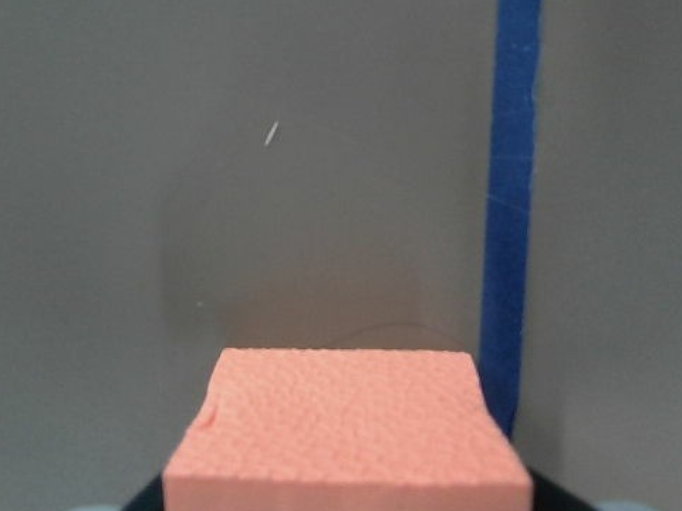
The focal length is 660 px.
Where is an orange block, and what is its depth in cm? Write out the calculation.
Location: (313, 452)
Opposite edges: (176, 450), (513, 450)
Size in the image = 513 - 176 = 337 px
True size ~ 5.6 cm
Depth = focal length * true size / size in the image = 660 * 5.6 / 337 = 11.0 cm
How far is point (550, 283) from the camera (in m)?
0.153
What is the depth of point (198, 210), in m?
0.157
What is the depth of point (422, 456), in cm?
10.8
